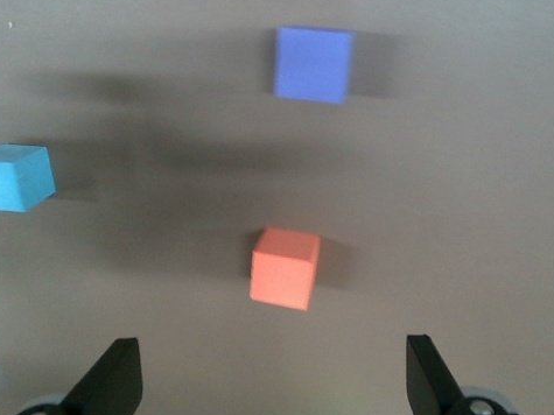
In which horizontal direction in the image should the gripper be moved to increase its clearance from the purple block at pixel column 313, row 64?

Left

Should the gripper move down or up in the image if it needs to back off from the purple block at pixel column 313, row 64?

Down

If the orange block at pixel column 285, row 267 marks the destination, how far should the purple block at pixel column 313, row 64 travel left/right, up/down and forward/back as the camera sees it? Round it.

Left 1 inch; down 8 inches; forward 3 inches

